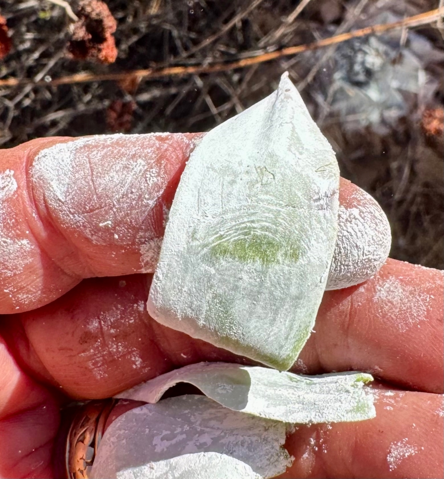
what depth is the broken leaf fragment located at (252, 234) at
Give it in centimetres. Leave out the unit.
10.1

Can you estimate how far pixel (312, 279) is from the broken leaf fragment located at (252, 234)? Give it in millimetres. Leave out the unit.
11

